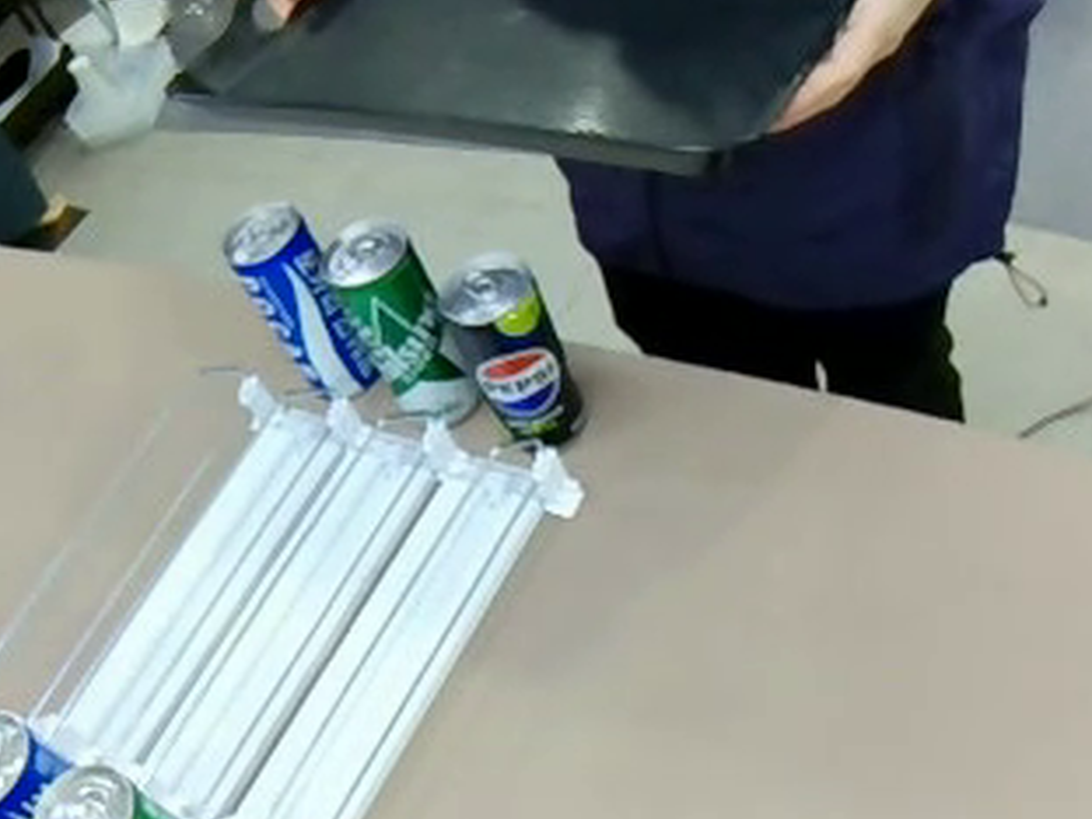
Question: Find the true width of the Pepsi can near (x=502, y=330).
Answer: Probably around 0.049 meters.

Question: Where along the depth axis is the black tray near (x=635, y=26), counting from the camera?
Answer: The depth is 0.538 meters.

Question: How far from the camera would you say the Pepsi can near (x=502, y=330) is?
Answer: Looks like 0.645 meters.

